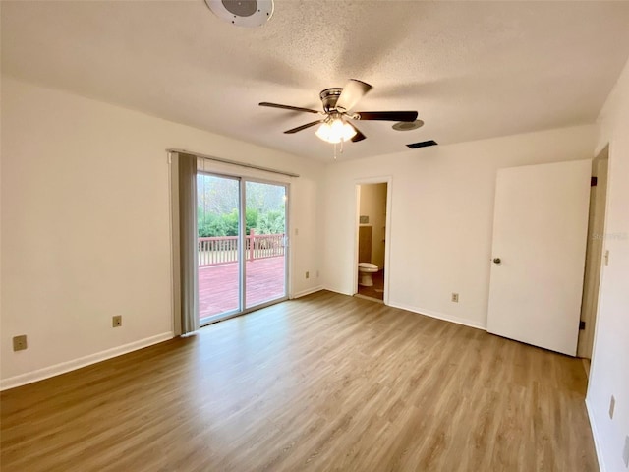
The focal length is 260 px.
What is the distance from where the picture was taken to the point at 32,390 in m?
1.97

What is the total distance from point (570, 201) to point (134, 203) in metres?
4.33

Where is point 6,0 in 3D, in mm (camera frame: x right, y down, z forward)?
(-1450, -1108, 1214)

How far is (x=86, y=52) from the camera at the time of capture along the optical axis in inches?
63.0

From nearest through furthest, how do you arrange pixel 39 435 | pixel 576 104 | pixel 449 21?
1. pixel 449 21
2. pixel 39 435
3. pixel 576 104

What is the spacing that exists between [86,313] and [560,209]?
465 centimetres

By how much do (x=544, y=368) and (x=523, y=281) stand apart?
87 centimetres

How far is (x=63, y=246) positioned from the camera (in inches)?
86.2

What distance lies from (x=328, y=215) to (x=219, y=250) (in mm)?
2054

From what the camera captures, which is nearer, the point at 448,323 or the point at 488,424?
the point at 488,424

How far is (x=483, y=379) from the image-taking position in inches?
87.8

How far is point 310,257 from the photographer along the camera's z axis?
4.62 m

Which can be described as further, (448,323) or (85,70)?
(448,323)

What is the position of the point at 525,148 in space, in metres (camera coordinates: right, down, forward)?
(2.38, -0.98, 2.91)

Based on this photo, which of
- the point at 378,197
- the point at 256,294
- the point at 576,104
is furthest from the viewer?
the point at 378,197

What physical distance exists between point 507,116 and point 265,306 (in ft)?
12.0

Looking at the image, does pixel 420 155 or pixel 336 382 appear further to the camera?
pixel 420 155

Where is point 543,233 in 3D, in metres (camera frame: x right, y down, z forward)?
(2.41, -0.03, 2.71)

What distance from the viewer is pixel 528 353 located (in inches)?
105

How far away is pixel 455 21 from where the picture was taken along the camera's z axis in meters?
1.28

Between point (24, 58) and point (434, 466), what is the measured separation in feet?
11.6

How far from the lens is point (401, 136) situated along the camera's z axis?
307cm

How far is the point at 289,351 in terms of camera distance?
103 inches
